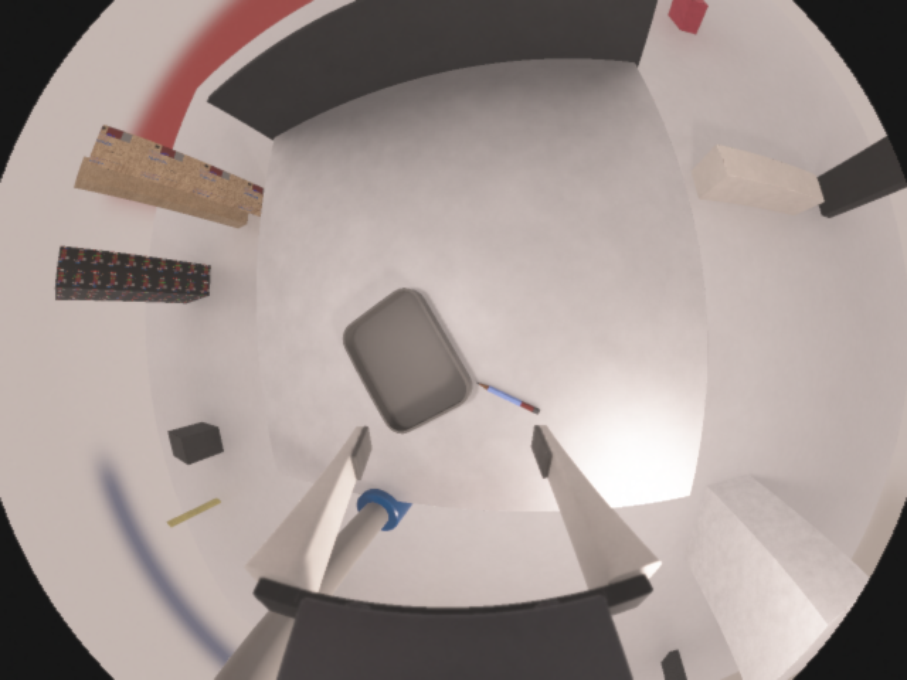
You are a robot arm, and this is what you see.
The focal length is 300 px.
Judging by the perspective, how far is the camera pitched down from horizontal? Approx. 75 degrees
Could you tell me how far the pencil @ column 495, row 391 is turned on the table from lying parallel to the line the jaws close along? Approx. 24 degrees
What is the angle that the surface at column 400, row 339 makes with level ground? Approx. 0 degrees
